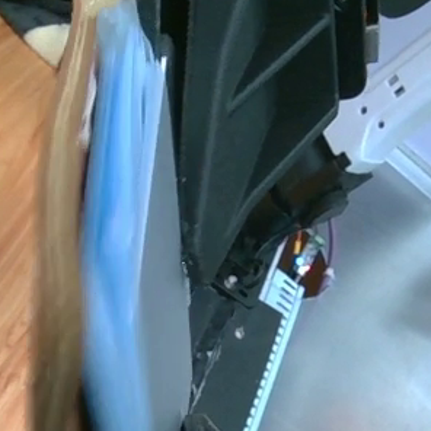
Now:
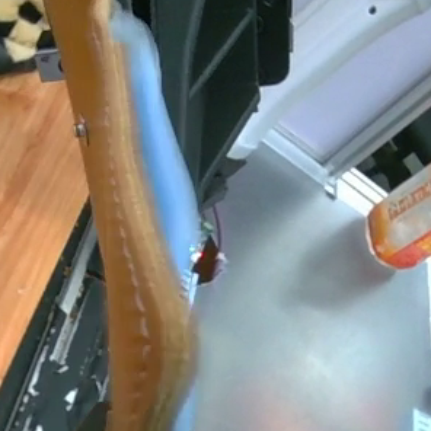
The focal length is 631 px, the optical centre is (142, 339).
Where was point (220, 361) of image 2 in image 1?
[318, 379]
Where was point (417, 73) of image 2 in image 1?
out of view
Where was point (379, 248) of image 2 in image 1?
out of view
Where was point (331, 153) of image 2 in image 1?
out of view
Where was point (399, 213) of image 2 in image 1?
out of view
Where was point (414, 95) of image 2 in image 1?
out of view
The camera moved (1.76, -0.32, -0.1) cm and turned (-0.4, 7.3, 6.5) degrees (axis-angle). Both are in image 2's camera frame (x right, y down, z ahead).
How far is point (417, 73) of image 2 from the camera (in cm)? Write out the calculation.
Same point in image 1: out of view, so can't triangulate
Estimated depth: about 77.8 cm
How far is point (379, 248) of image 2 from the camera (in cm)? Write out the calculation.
Same point in image 1: out of view, so can't triangulate
Estimated depth: about 87.1 cm
